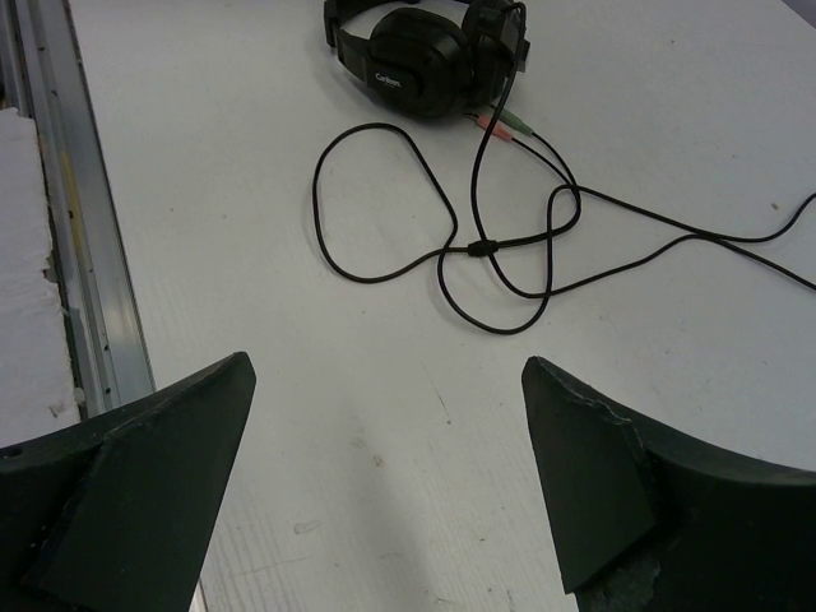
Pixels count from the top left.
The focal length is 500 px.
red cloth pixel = not in the image
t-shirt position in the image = can't see any t-shirt
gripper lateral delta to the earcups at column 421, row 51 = right: 0.014 m
